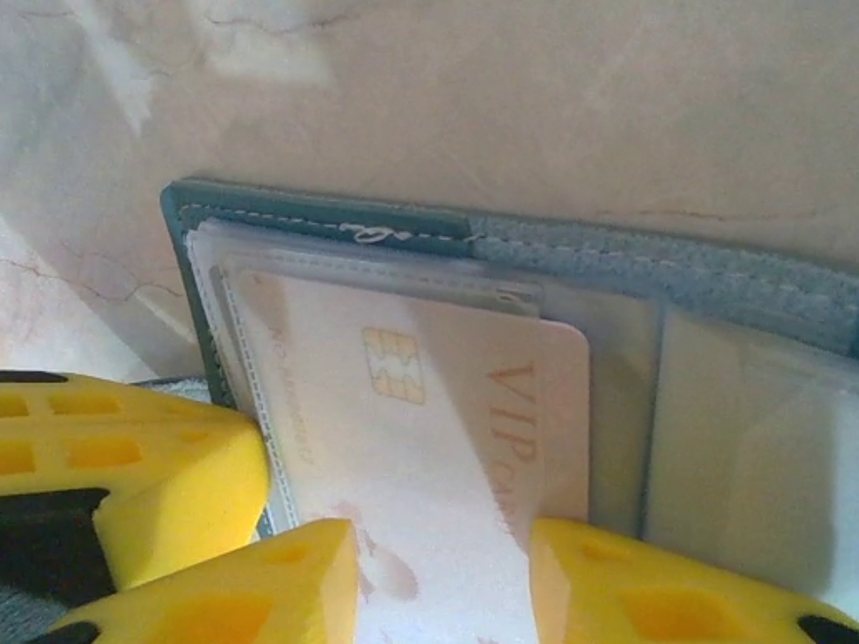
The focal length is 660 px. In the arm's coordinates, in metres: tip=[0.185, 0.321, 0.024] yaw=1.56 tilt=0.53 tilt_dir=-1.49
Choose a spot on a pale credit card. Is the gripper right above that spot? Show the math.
Pale credit card: pixel (441, 403)
Where the gripper would land: (470, 514)
Gap right in the picture ≈ -0.005 m
Gap up in the picture ≈ 0.019 m
Picture right, in the arm's axes = (cos(yaw), sin(yaw)) = (cos(1.56), sin(1.56)) = (0.011, 1.000)
Picture up, in the arm's axes = (-sin(yaw), cos(yaw)) = (-1.000, 0.011)
Move = gap right × picture right + gap up × picture up = -0.005 × (0.011, 1.000) + 0.019 × (-1.000, 0.011) = (-0.019, -0.005) m
Goal = tip + move = (0.185, 0.321) + (-0.019, -0.005) = (0.166, 0.316) m
Distance to move = √((-0.019)² + (-0.005)²) = 0.01965 m
Lined up (within 0.02 m)? 0.01965 < 0.02, so yes
